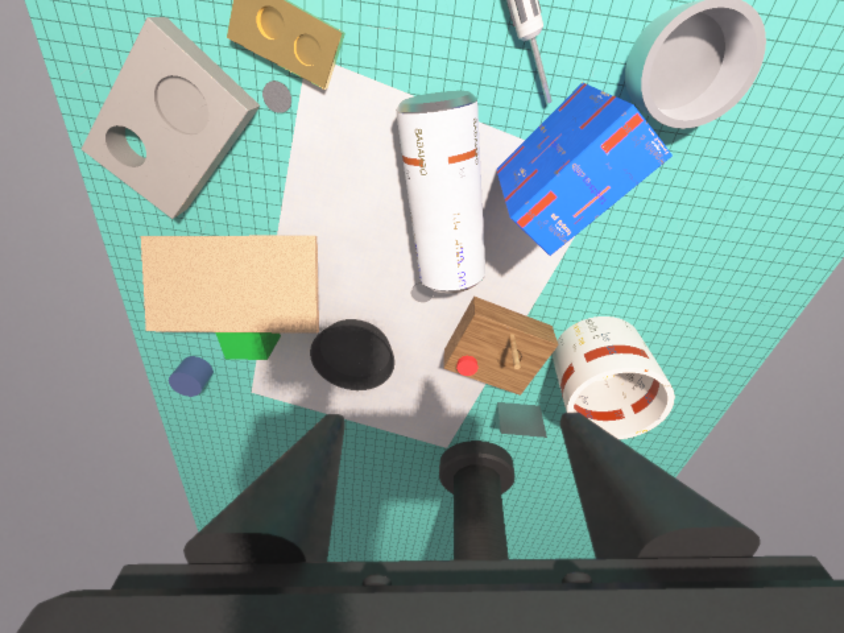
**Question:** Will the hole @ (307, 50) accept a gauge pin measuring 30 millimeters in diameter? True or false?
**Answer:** False.

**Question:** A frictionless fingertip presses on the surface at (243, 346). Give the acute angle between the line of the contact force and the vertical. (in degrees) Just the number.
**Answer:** 0

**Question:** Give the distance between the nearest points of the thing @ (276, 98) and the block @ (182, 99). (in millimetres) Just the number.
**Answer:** 5

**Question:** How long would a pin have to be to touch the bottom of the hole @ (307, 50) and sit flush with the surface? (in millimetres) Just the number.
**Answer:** 4

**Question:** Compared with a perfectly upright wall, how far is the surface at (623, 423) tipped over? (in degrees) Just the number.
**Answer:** 0

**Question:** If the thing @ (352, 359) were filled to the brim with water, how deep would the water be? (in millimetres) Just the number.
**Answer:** 14

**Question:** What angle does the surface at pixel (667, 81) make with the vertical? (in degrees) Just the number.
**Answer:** 90

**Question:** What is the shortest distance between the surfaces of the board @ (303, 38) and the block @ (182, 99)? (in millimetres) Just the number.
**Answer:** 22

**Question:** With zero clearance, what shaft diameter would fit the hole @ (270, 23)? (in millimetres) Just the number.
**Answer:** 18

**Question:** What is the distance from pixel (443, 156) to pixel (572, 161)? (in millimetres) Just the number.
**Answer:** 83

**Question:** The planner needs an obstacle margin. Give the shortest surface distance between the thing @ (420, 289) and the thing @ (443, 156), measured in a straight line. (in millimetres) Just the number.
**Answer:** 22

